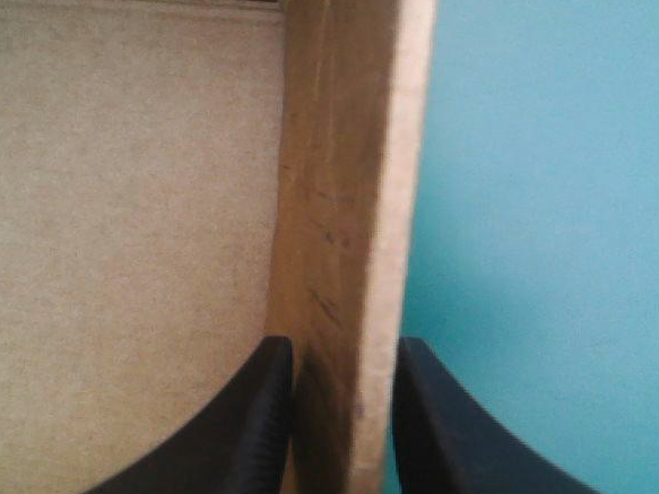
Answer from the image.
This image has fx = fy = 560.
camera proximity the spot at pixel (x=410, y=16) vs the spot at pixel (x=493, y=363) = spot at pixel (x=410, y=16)
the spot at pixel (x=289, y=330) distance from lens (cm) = 13.6
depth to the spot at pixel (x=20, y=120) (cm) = 18.0
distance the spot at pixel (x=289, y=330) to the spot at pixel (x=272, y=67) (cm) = 8.4
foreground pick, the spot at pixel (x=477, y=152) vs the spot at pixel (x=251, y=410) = spot at pixel (x=251, y=410)
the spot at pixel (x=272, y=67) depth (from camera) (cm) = 17.2
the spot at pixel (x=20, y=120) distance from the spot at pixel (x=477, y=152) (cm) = 14.5
